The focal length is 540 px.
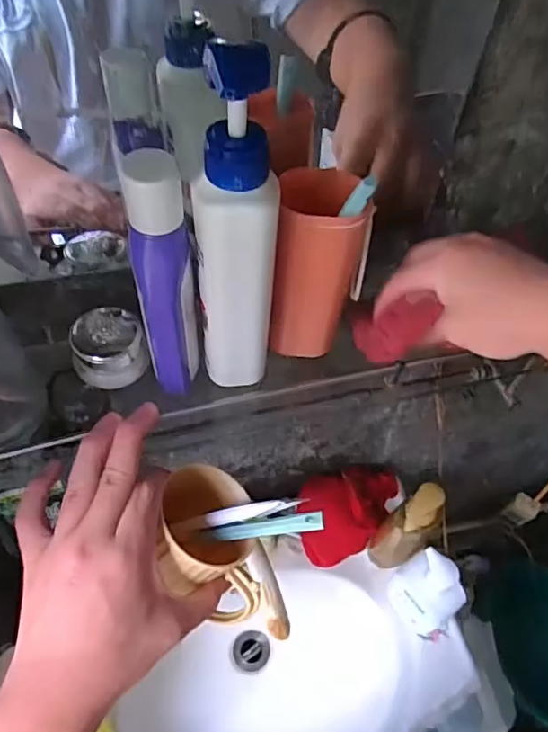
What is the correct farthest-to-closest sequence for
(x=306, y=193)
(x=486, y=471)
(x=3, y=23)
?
(x=486, y=471) → (x=3, y=23) → (x=306, y=193)

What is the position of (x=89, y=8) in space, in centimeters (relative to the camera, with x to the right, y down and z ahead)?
(-23.9, -46.3, 70.4)

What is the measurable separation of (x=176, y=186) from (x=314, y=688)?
77.3 centimetres

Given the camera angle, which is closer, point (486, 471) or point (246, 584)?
point (246, 584)

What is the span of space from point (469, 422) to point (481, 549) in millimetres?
861

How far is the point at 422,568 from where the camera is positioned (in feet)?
2.211

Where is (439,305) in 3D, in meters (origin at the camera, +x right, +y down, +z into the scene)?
(0.125, -0.046, 0.402)

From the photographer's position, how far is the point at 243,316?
362 millimetres

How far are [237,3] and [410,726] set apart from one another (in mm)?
1023

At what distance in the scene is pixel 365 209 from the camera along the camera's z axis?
338 mm

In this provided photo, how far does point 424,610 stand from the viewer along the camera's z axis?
684mm

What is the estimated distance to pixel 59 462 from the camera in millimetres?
383

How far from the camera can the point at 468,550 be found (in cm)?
157.9

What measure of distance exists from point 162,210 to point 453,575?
0.553m

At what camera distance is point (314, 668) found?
2.680ft

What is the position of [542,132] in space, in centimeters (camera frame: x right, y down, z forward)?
(21.9, -19.0, 43.6)

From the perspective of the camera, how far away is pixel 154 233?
311mm

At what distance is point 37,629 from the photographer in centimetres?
32.3

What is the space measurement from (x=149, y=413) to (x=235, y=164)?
18.3 centimetres

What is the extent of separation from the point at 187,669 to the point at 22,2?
95.5 cm

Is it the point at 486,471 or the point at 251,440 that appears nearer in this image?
the point at 251,440

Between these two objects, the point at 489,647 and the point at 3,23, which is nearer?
the point at 3,23

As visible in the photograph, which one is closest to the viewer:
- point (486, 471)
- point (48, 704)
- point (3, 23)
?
point (48, 704)
